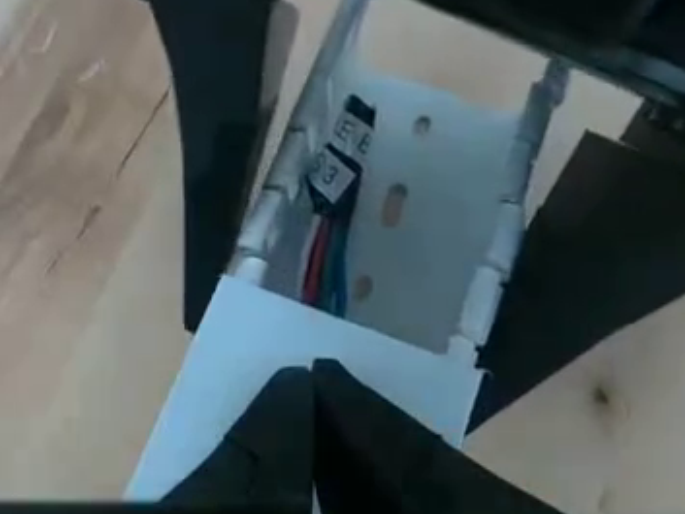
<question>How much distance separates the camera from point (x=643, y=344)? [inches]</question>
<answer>I'd estimate 5.8 inches.</answer>
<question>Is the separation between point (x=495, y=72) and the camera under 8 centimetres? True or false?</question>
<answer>false</answer>
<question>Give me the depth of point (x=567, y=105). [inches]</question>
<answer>Roughly 6.5 inches from the viewpoint.</answer>
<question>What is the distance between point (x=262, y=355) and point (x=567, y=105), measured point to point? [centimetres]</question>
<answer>About 10.6 centimetres, straight-line.</answer>
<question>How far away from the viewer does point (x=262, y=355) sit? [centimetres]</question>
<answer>10.6 centimetres from the camera.</answer>
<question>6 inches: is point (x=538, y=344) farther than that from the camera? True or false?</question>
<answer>false</answer>
